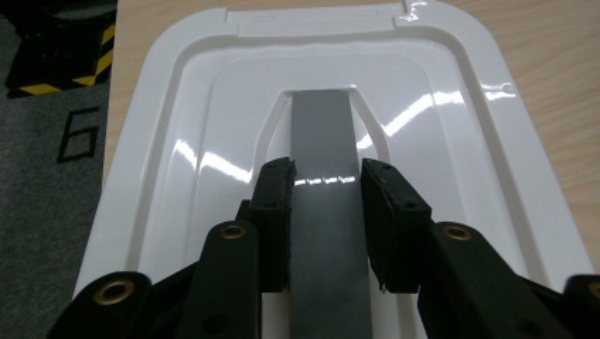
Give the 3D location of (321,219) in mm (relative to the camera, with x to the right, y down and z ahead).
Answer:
(7, 15, 92)

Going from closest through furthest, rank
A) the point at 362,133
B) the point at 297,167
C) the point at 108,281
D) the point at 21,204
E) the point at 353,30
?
the point at 108,281, the point at 297,167, the point at 362,133, the point at 353,30, the point at 21,204

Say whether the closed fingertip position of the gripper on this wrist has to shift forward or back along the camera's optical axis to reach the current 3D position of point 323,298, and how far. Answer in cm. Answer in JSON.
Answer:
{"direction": "back", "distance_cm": 3.1}

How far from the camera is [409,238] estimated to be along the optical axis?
0.074 meters

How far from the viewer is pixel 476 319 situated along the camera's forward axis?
0.048 metres

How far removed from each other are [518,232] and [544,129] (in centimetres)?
11.0

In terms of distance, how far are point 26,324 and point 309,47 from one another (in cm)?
98.4

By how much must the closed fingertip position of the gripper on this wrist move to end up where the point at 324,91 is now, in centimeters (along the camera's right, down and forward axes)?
(0.1, -4.1, 1.6)

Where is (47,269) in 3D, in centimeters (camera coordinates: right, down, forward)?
(-66.1, 26.1, 79.7)

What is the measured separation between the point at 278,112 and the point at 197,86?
4.5 centimetres

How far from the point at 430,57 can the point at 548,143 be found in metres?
0.098

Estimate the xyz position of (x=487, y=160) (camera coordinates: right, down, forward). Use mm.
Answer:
(72, -4, 118)

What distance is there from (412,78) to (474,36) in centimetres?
4.4

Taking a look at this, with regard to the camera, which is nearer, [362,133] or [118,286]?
[118,286]

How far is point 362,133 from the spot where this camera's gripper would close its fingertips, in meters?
0.028

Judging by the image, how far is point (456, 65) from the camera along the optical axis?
14.6 centimetres

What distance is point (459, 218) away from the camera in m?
0.107

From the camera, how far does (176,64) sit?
0.145 metres

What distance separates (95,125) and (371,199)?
1197 millimetres

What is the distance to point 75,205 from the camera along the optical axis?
2.906ft

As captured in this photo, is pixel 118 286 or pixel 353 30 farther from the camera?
pixel 353 30

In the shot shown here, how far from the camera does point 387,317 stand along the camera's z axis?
3.60 inches

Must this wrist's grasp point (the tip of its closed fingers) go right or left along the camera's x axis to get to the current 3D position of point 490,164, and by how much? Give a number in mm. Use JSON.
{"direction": "right", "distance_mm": 63}

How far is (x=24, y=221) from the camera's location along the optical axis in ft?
2.842

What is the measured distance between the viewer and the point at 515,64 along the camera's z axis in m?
0.216

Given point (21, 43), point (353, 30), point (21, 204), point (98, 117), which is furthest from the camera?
point (21, 43)

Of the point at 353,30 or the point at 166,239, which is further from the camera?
the point at 353,30
